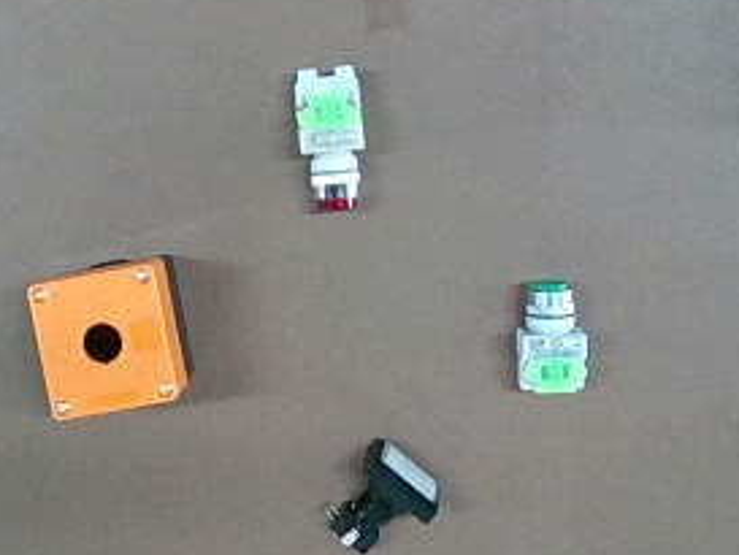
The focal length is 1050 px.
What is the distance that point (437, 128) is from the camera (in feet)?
2.050

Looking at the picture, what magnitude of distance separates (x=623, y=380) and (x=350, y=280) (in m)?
0.177

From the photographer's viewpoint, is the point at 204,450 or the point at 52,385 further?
the point at 204,450

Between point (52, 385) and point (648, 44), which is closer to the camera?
point (52, 385)

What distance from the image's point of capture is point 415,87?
62.1 cm

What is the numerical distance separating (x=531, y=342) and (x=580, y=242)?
0.225 feet

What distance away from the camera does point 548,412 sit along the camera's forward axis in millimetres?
648

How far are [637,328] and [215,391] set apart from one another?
25.9 cm

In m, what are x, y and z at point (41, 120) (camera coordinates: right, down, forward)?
(-0.197, -0.095, 0.619)

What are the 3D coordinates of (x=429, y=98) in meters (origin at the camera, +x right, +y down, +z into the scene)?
(0.035, -0.107, 0.622)

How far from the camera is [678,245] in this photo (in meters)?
0.637

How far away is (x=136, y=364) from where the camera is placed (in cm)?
57.7

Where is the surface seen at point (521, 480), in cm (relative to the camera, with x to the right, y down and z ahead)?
(9.2, 12.3, 65.4)

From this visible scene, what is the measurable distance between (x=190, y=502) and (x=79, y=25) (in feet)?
0.975

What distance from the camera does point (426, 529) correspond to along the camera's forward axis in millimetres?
657

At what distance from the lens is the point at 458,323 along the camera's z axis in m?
0.640

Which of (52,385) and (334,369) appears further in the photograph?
(334,369)

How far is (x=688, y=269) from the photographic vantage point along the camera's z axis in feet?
2.096

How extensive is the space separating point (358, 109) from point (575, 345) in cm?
18.8

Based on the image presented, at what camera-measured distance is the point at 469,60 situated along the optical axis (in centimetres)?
62.0

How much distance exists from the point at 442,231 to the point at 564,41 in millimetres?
134
